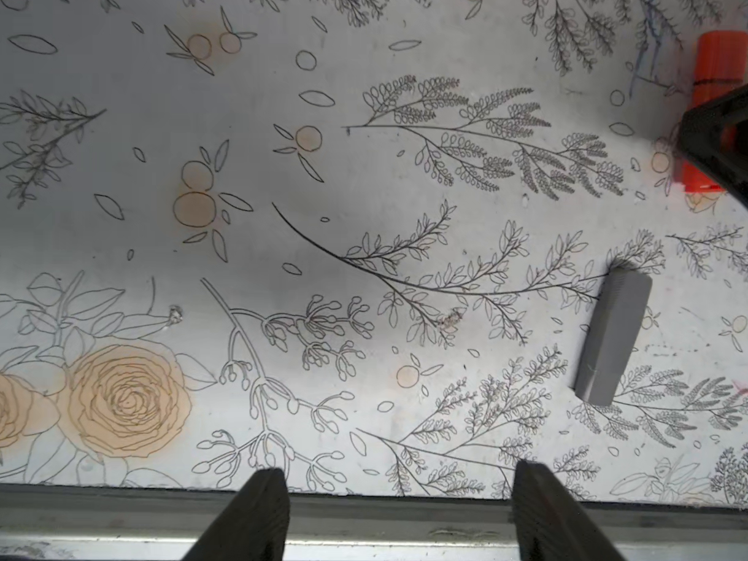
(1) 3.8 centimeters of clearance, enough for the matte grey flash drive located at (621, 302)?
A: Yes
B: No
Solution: A
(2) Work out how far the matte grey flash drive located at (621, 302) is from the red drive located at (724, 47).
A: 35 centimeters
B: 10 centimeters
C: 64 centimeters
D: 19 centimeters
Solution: B
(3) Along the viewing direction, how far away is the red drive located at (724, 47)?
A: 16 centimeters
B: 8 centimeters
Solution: A
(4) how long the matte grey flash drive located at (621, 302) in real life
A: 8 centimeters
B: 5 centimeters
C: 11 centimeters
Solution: B
